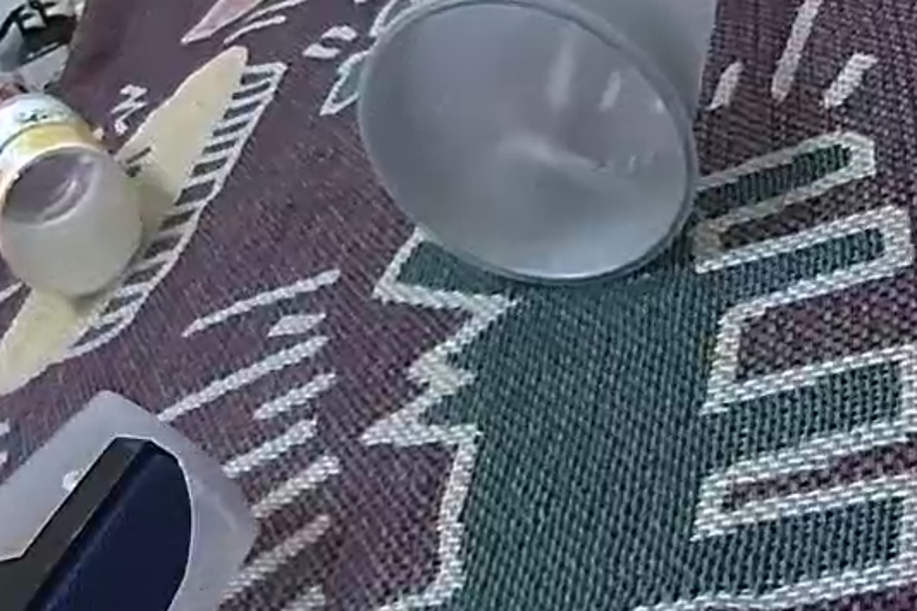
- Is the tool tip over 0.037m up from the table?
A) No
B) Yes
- B
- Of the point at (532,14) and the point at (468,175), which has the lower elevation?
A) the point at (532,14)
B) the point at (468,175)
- B
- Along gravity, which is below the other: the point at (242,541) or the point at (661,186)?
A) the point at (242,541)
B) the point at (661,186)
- A
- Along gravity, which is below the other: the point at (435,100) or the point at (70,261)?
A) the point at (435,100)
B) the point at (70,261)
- B
